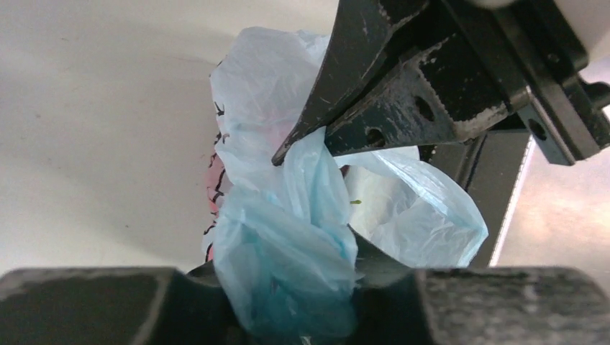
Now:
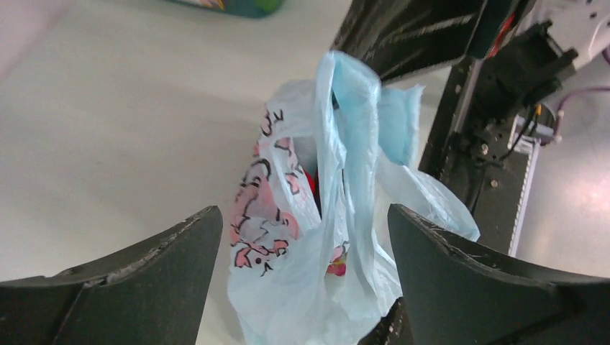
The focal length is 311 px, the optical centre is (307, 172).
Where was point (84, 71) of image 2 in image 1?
out of view
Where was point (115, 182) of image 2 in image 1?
[65, 139]
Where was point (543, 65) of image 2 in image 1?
moved
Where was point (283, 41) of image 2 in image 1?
out of view
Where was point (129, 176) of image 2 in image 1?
[80, 131]
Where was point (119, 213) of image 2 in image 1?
[77, 175]
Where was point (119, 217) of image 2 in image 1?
[78, 180]
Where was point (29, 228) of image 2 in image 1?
out of view
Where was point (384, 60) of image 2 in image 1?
moved
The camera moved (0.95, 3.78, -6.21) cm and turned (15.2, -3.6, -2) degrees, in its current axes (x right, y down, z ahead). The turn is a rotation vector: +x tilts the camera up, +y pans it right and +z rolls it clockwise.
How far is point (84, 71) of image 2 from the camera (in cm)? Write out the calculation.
Match in image 1: out of view, so can't triangulate
Depth by eye ≈ 53.4 cm
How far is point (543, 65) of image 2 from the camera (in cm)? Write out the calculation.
Match in image 1: it moved, so can't triangulate
Depth by eye ≈ 36.6 cm
